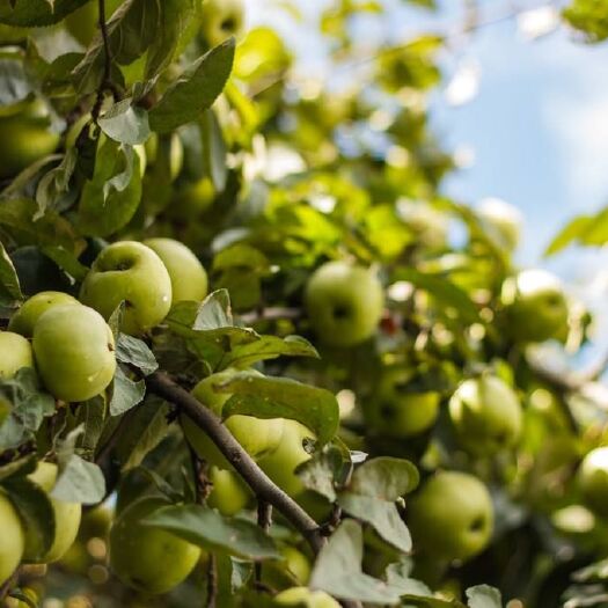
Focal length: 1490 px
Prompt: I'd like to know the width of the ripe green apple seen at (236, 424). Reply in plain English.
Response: Just about 6.8 cm.

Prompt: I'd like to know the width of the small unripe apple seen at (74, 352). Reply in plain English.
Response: Just about 6.2 cm.

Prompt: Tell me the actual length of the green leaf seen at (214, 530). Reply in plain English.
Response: Roughly 8.2 cm.

